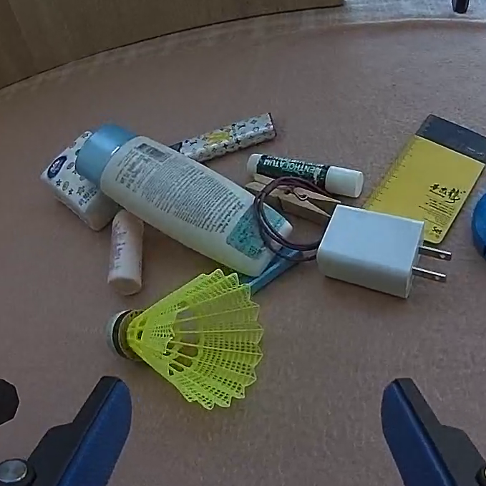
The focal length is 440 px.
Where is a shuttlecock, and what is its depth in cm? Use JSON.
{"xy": [202, 336], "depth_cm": 20.8}
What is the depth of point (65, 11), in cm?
40.6
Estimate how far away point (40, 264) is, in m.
0.29
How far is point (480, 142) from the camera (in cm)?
24.0
